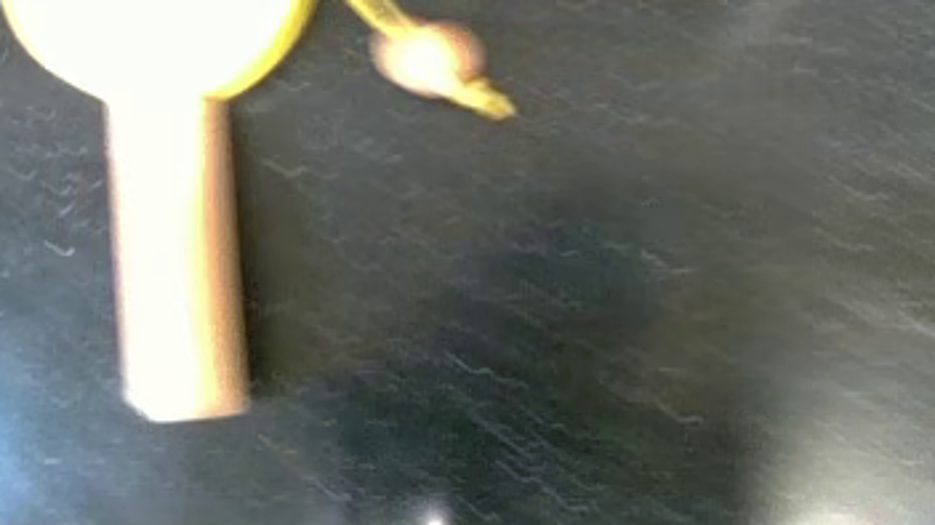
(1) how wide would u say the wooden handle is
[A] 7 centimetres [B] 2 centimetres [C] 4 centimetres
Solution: [B]
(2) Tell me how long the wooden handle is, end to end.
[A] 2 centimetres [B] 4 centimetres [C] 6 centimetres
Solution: [C]
